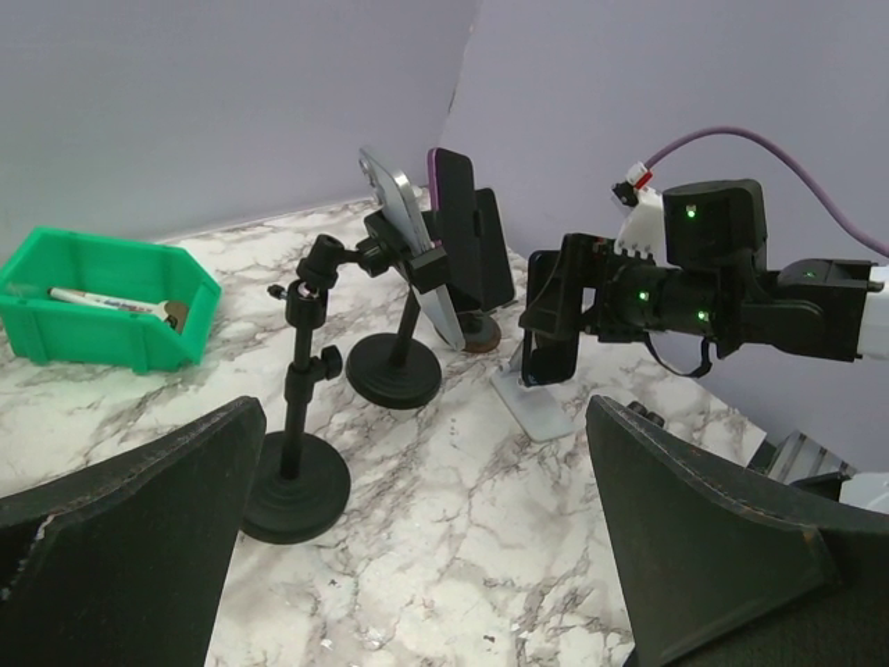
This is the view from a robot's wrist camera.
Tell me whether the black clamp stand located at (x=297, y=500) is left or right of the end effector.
Left
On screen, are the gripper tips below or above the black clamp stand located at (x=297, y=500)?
Above
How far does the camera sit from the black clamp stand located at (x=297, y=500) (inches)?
Approximately 18.5 in
